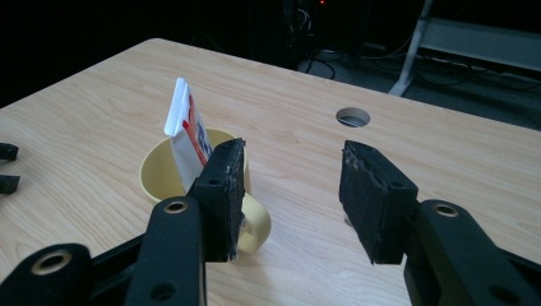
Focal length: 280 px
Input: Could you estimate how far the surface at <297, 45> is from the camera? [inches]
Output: About 69 in.
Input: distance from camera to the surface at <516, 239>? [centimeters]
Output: About 26 cm.
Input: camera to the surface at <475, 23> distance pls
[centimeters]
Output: About 127 cm.
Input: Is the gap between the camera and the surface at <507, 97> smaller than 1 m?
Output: No.
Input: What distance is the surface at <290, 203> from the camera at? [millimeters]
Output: About 308 mm.
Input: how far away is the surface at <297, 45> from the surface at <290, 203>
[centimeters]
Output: About 164 cm.
